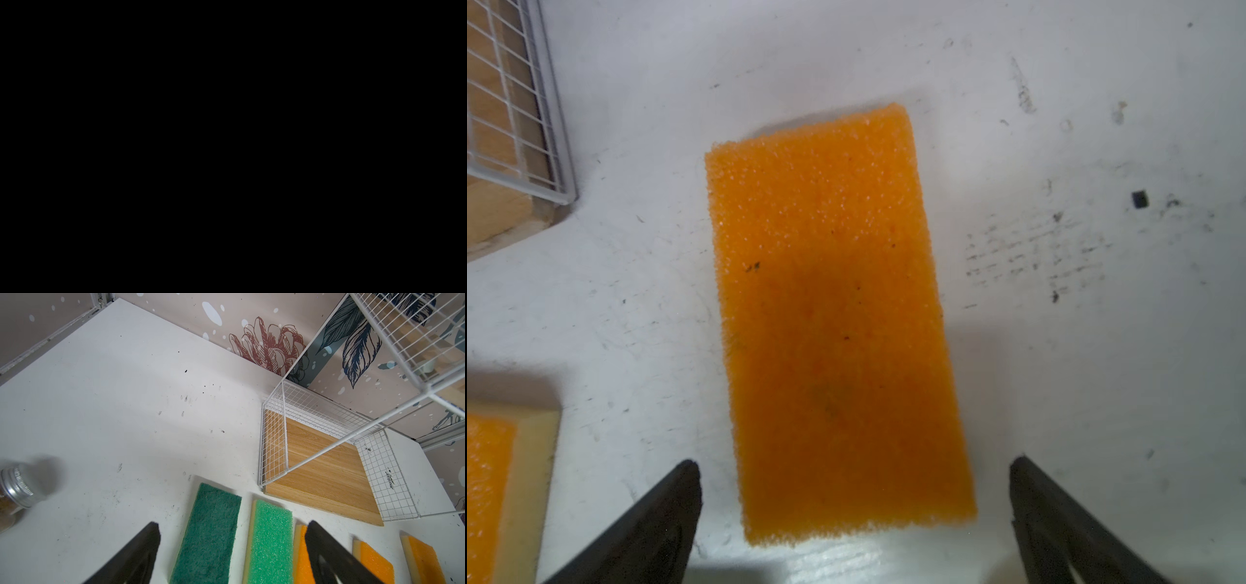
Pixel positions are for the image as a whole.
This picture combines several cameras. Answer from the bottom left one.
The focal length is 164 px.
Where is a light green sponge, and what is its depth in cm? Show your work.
Pixel: (273, 544)
Opposite edges: (247, 541), (293, 542)
Size in the image = sqrt((293 - 247)^2 + (542 - 541)^2) = 46 px
Actual size: about 7.3 cm
Depth = focal length * actual size / size in the image = 164 * 7.3 / 46 = 26.0 cm
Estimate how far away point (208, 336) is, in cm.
48.4
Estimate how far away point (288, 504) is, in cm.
30.7
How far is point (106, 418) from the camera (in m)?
0.26
